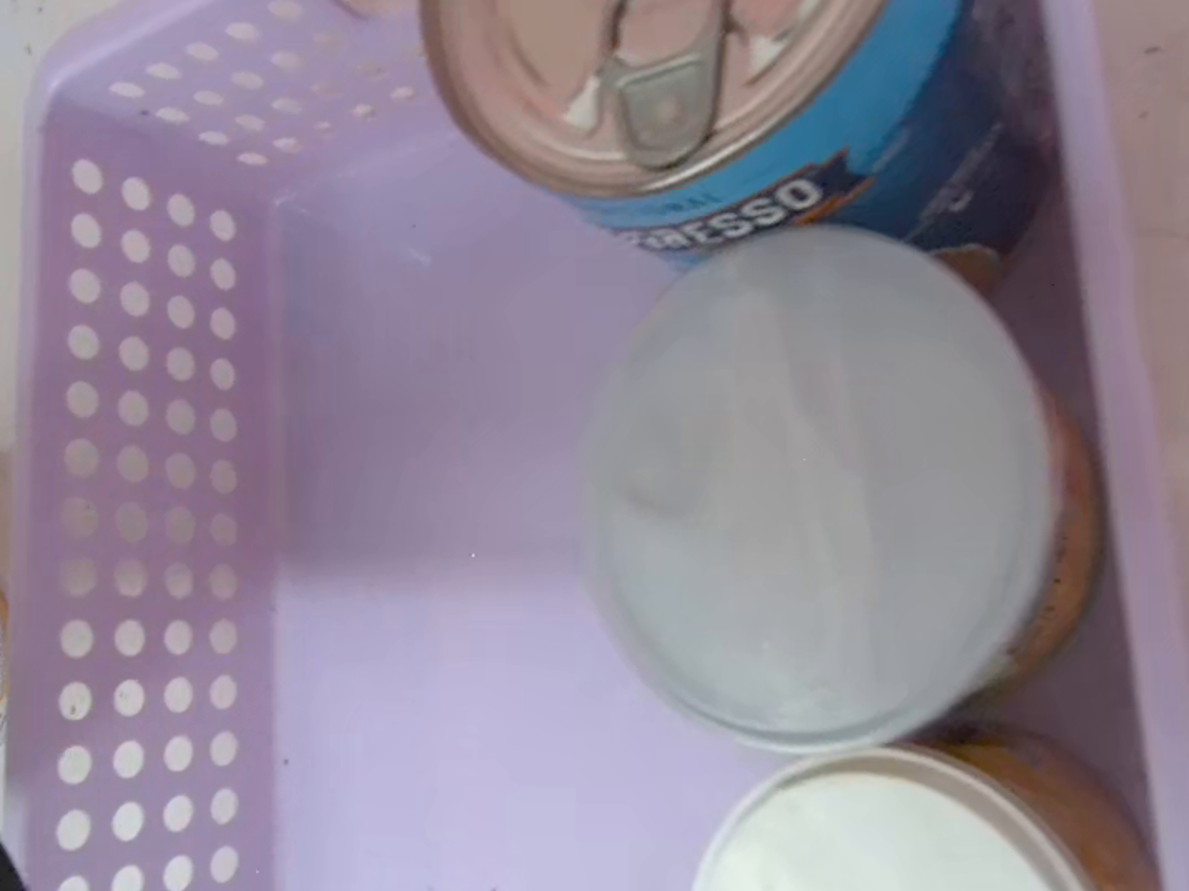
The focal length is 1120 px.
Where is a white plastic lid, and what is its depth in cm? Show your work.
Pixel: (822, 501)
Opposite edges: (586, 519), (1051, 459)
Size in pixels = √((1051 − 586)² + (519 − 459)²) = 469 px
Real size ≈ 7.6 cm
Depth = focal length × real size ÷ size in pixels = 1120 × 7.6 ÷ 469 = 18.1 cm
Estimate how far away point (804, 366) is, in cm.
17.5
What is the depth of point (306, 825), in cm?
33.2
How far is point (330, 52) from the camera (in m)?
0.30
